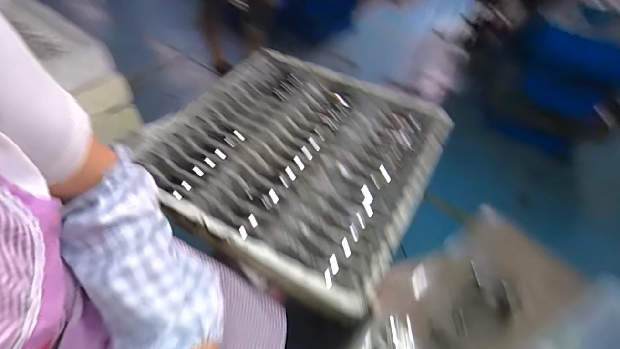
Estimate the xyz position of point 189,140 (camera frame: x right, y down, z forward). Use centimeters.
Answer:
(-27.3, -7.7, 73.6)

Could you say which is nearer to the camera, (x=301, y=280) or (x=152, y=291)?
(x=152, y=291)

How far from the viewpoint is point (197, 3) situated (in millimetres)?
2377

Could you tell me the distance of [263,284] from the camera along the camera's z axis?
59.4 centimetres

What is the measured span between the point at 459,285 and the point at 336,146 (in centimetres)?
42.2

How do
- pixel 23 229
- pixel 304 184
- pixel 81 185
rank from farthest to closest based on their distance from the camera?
pixel 304 184 > pixel 81 185 > pixel 23 229

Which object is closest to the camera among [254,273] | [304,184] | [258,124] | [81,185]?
[81,185]

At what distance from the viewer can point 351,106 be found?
860 millimetres

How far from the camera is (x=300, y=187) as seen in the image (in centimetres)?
67.4

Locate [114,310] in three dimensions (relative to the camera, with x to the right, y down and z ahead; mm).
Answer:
(-191, 133, 318)

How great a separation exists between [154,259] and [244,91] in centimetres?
59.9

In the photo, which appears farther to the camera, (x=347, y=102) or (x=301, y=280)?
(x=347, y=102)

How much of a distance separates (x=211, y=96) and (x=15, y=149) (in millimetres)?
615

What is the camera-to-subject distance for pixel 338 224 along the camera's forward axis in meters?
0.627

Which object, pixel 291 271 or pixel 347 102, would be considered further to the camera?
pixel 347 102

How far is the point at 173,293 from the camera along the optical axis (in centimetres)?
33.8

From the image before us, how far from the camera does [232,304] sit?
53.0 cm

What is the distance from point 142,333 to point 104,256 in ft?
0.299

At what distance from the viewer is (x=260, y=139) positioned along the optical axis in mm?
732

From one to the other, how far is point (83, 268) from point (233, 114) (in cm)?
53.2

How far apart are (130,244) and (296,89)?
25.67 inches

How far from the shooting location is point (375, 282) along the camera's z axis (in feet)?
1.694

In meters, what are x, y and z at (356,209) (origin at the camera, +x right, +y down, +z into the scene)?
(0.094, 0.069, 0.647)
